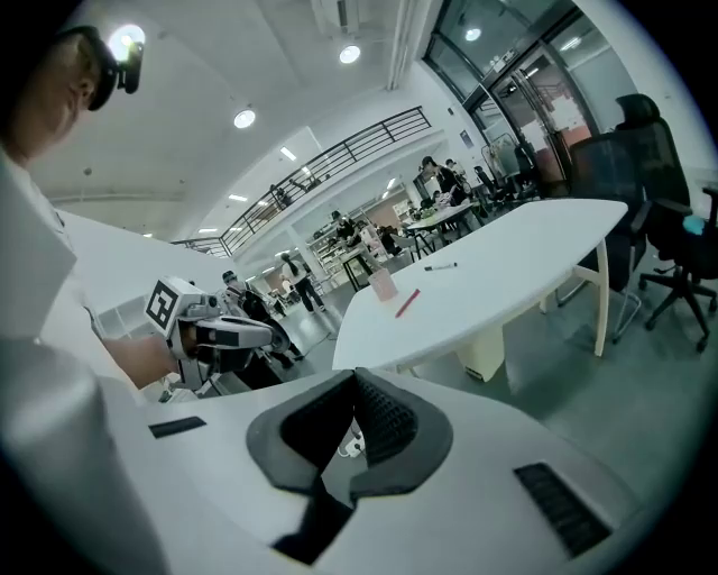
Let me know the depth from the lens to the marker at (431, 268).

2.2 ft

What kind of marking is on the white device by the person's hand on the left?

It has a black and white square pattern, like a printed tracking tag.

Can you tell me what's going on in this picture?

A fisheye view from a gripper shows a white table with a few small items on it in a large, bright indoor space, with a person close by on the left and others working in the background.

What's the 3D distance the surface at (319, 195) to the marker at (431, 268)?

15.4 ft

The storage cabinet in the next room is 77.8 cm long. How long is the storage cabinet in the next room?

77.8 cm

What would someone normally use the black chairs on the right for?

They are normally used for sitting on, such as when working at a desk.

